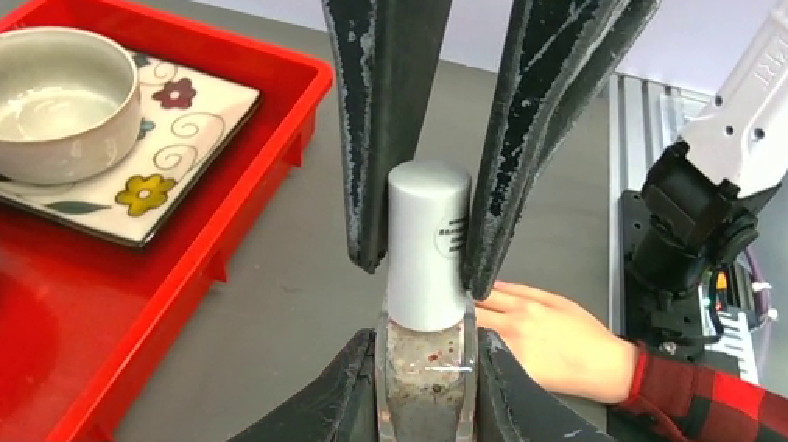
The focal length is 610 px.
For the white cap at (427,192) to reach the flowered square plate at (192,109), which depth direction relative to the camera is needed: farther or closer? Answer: farther
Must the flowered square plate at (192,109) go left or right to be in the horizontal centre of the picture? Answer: right
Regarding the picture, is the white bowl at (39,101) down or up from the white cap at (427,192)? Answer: up
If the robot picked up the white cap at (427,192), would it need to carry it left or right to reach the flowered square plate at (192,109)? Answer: left
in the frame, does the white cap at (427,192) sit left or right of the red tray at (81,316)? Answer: right
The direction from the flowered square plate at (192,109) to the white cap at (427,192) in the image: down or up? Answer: down
